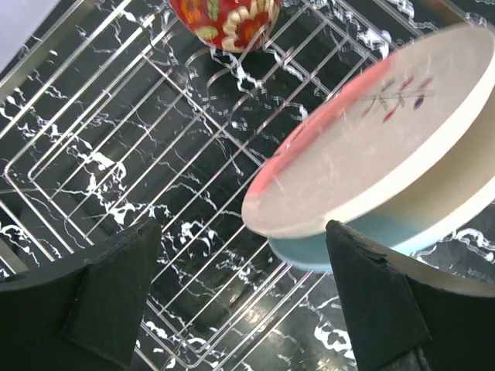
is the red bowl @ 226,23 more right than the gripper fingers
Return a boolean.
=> False
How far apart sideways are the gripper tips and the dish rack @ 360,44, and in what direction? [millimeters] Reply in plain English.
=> Something like 132 millimeters right.
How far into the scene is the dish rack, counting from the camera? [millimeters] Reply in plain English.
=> Roughly 355 millimeters from the viewpoint.
